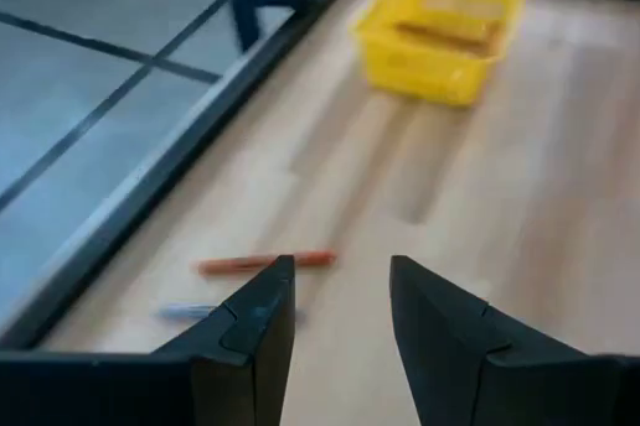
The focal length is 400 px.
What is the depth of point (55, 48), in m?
2.104
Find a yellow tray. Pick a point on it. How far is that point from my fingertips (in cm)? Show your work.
Where the fingertips would meet: pixel (347, 276), depth ≈ 11.0 cm
Yellow tray: pixel (435, 29), depth ≈ 37.0 cm
Forward = object depth − fingertip depth = 37.0 − 11.0 = 26.0 cm
Right of the fingertips ≈ 10.6 cm
Down from the fingertips ≈ -18.4 cm
Straight-line distance = √(forward² + right² + down²) = √(26.0² + 10.6² + (-18.4)²) = 33.6 cm
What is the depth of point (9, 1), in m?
2.474
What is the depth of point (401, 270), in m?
0.093
